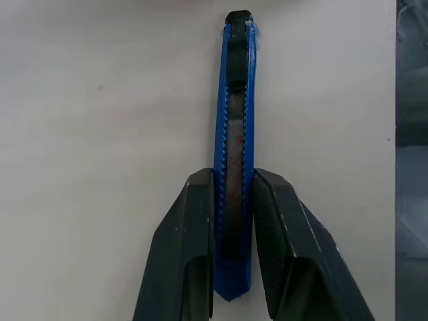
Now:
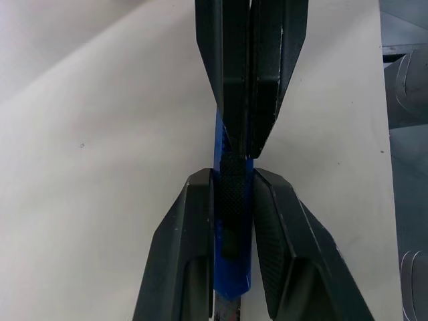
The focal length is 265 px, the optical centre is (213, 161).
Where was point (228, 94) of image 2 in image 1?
moved
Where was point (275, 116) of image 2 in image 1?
moved
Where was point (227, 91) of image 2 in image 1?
moved
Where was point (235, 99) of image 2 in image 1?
moved
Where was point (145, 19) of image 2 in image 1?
out of view
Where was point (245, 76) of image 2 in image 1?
moved
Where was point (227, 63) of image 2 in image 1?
moved
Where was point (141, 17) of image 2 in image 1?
out of view
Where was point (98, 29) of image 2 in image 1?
out of view
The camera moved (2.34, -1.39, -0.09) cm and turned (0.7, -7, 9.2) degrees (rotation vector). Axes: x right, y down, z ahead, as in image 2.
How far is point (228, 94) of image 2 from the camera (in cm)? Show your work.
In image 1: it moved, so can't triangulate
Estimated depth: about 7.3 cm
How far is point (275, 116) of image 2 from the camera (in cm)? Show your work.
In image 1: it moved, so can't triangulate
Estimated depth: about 7.5 cm
